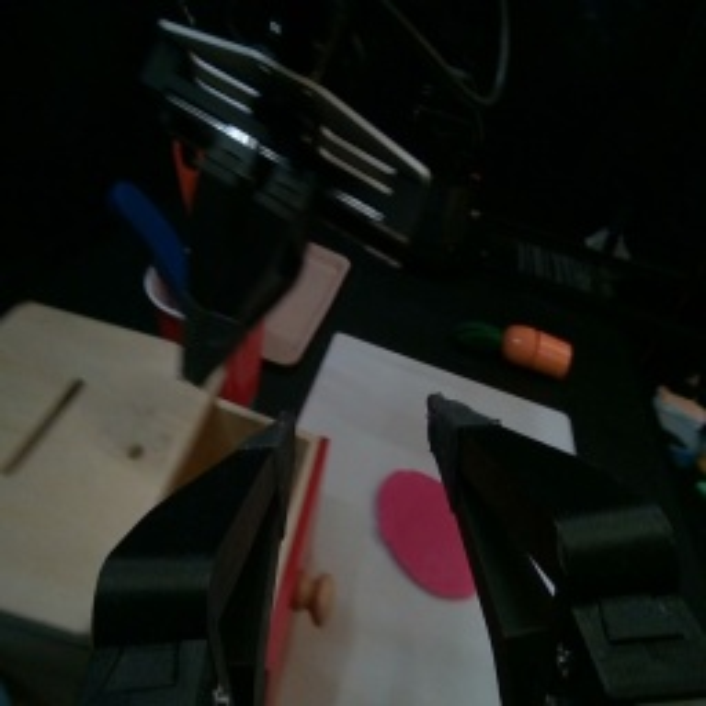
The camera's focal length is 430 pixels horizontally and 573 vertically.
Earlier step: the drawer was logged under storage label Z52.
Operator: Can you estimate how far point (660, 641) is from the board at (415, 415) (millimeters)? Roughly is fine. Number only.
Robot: 369
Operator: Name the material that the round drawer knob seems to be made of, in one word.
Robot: Wood
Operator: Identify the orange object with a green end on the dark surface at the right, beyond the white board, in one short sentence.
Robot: It looks like a toy carrot.
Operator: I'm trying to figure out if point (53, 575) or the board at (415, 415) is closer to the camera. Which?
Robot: point (53, 575)
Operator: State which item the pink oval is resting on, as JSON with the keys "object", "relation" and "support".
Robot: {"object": "pink oval", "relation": "on", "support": "white board"}
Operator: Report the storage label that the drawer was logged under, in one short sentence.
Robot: The drawer was logged under storage label Z52.
